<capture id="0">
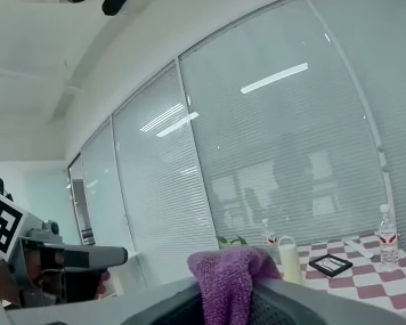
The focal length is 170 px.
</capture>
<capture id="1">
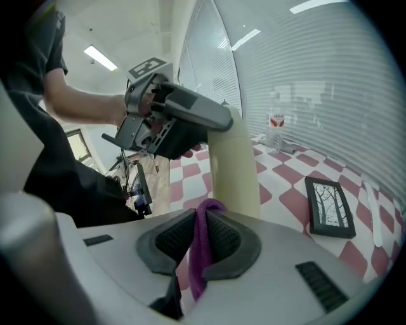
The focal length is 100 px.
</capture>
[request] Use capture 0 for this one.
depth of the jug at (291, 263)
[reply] Somewhere near 43.7 cm.
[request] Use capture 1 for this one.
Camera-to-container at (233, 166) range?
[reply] It's roughly 10.4 cm from the lens.
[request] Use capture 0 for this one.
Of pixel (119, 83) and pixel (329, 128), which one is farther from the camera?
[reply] I'd go with pixel (119, 83).
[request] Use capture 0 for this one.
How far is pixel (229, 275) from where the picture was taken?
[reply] Roughly 7.1 cm from the viewpoint.
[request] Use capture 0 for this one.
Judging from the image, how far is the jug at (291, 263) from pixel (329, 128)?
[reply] Looks like 75.7 cm.
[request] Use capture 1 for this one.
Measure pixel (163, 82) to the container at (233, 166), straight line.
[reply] About 13.9 cm apart.
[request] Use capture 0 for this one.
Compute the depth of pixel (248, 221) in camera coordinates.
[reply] About 103.6 cm.
